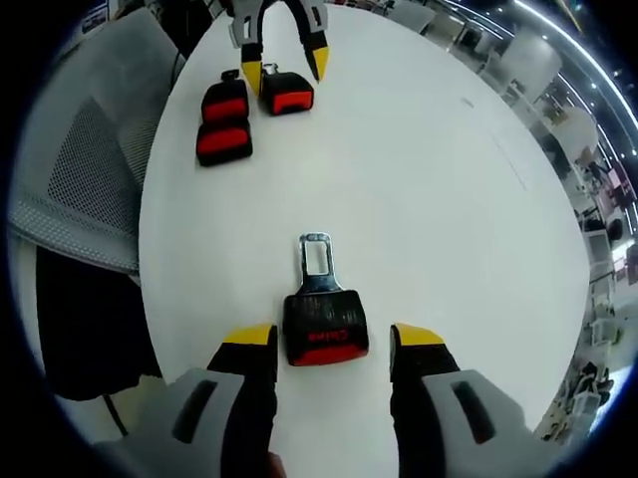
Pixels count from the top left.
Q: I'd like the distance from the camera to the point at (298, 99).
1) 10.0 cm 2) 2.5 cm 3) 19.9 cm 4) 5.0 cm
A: 3
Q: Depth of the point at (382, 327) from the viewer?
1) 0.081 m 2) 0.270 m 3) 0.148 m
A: 3
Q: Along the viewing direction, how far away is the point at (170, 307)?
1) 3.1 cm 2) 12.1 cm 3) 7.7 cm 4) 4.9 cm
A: 2
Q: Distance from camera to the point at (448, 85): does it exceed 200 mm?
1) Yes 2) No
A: 1
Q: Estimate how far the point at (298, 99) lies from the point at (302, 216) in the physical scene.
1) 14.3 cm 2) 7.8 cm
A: 1
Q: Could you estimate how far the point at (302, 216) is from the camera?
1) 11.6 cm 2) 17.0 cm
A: 2
